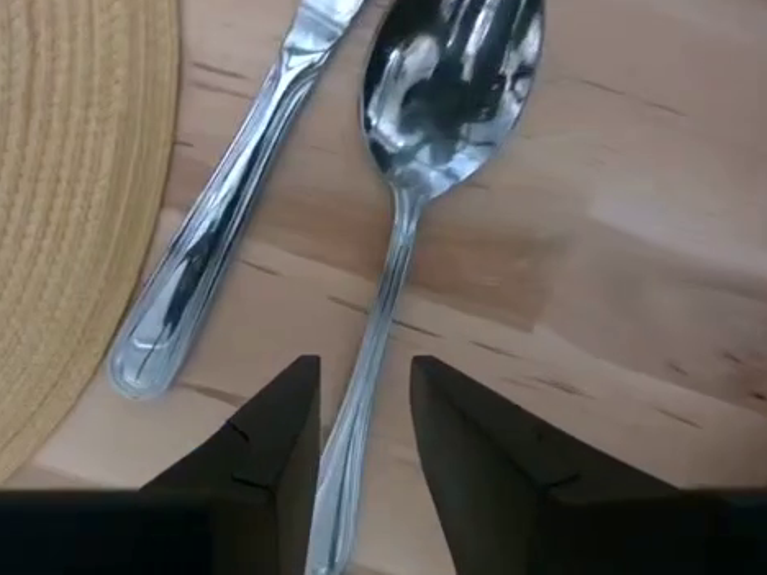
<question>which way does the knife at (230, 199) need to move to get to the spoon at (443, 86)? left or right? Answer in JSON.</question>
<answer>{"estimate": "right"}</answer>
<question>To get the knife at (230, 199) to the spoon at (443, 86), which way does it have to go in the frame: down or up? Answer in JSON.</question>
<answer>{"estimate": "up"}</answer>
